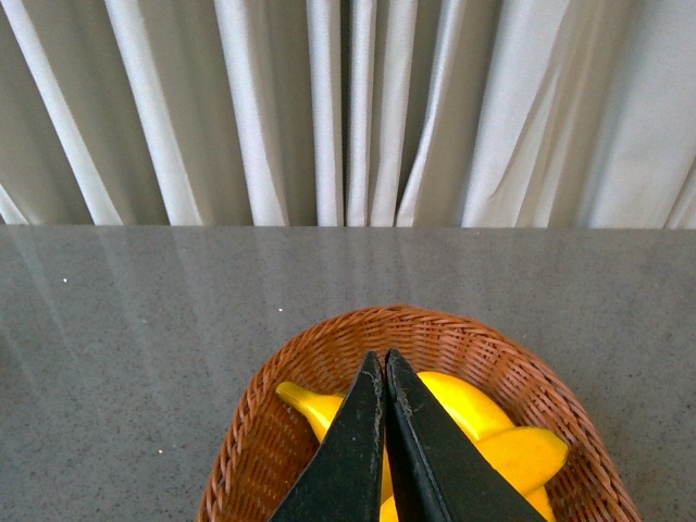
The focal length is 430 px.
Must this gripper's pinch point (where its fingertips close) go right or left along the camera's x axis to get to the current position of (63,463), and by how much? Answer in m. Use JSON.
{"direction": "left", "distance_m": 0.230}

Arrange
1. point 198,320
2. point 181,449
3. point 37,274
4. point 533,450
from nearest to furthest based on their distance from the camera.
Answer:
point 533,450, point 181,449, point 198,320, point 37,274

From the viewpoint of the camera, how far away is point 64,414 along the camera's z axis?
37.3 centimetres

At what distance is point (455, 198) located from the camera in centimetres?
64.9

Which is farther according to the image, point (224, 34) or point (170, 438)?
point (224, 34)

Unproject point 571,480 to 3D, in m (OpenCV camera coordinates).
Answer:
(0.143, 0.137, 0.274)

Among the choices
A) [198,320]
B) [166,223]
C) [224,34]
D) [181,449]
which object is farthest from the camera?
[166,223]

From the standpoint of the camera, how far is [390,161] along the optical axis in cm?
58.5

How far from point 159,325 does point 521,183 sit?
0.494m

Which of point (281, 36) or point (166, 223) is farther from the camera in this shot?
point (166, 223)

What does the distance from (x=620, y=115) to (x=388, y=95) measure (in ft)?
0.996

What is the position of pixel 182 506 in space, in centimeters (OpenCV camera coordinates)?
(-11.8, 17.2, 30.6)

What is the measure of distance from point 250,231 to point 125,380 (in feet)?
1.009

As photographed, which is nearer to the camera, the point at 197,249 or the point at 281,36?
the point at 281,36

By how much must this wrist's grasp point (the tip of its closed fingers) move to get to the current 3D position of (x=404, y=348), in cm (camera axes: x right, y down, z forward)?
(4.2, 5.1, 28.1)

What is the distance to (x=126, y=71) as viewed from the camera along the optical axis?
1.801ft

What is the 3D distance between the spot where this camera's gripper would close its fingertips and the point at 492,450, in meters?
0.196

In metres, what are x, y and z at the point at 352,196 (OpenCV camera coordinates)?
(0.007, -0.100, 0.622)

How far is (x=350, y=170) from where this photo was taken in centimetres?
59.8

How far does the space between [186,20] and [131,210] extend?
30.6 cm

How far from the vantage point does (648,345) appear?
1.430ft

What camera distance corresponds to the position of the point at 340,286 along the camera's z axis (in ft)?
1.750

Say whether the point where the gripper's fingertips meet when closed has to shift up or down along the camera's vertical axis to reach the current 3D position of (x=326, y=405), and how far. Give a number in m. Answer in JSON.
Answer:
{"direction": "down", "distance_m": 0.075}

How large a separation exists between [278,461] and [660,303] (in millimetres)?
460

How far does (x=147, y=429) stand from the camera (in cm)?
36.1

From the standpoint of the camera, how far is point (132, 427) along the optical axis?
0.362 metres

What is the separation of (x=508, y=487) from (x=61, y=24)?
0.699 m
